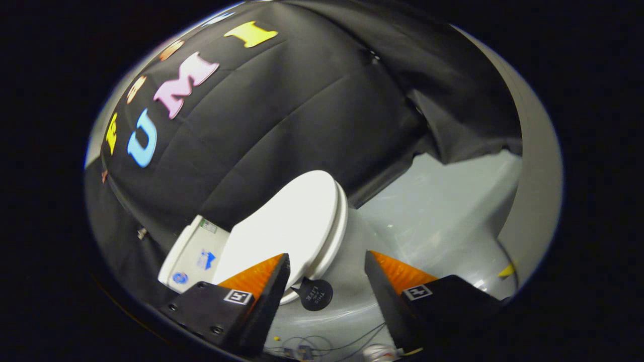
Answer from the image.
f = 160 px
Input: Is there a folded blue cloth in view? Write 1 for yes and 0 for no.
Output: 0
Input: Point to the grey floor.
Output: (437, 211)
